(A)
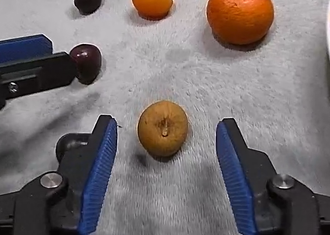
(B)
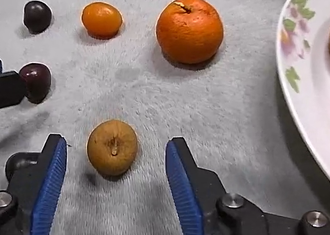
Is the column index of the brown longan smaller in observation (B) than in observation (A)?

Yes.

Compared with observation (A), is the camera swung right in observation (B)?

Yes.

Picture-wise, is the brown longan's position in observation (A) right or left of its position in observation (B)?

Right.

